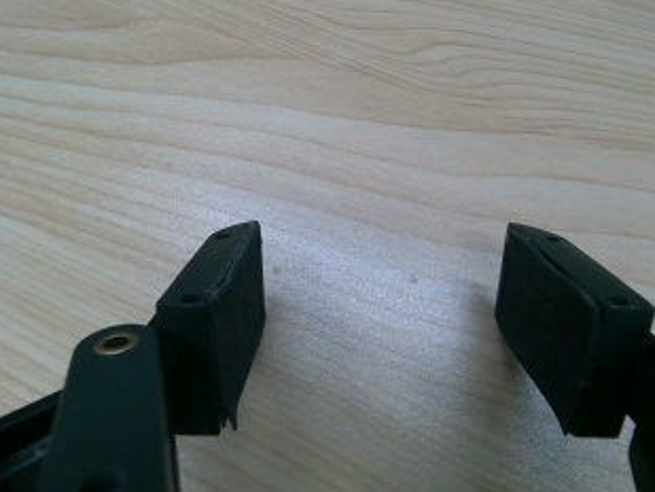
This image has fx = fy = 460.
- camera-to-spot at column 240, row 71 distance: 14.8 cm.
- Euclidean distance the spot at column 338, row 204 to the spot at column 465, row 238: 3.4 cm.
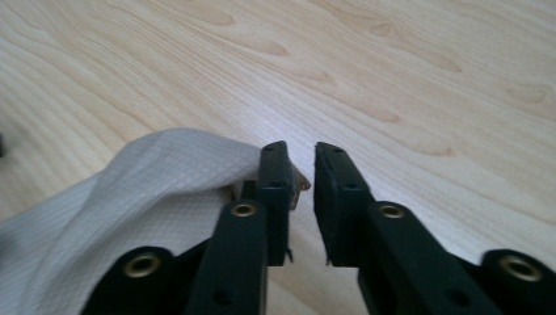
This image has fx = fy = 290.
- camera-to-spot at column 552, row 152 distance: 15.5 cm.
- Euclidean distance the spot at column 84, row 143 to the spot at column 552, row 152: 26.5 cm.
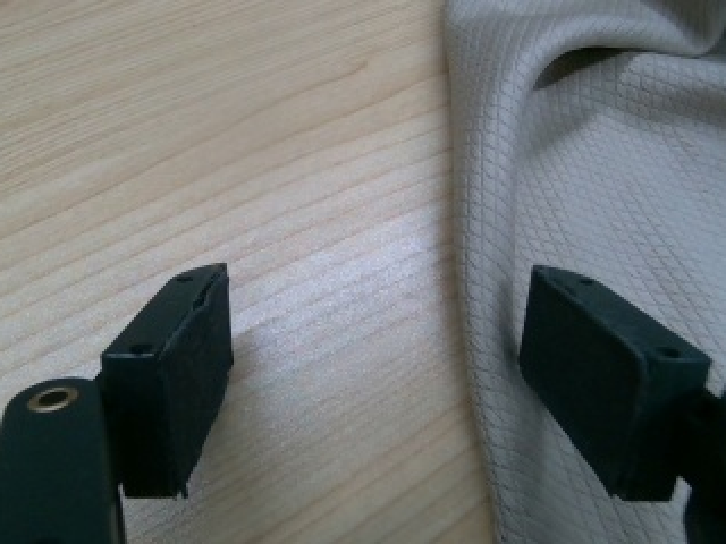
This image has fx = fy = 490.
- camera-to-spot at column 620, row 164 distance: 14.1 cm.
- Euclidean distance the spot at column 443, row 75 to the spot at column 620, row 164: 5.8 cm.
